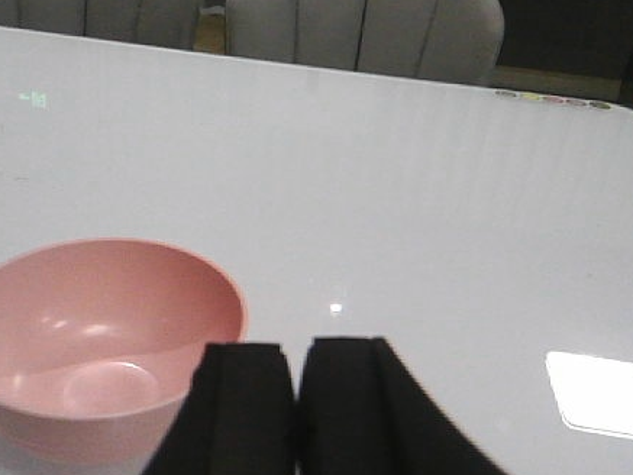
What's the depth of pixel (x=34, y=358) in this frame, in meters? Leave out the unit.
0.360

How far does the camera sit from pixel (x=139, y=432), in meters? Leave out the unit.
0.284

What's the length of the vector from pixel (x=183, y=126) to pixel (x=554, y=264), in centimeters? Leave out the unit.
35.7

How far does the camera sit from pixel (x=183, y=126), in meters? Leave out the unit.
0.678

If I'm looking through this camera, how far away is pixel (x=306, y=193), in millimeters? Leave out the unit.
588

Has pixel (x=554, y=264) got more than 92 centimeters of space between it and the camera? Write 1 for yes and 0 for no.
0

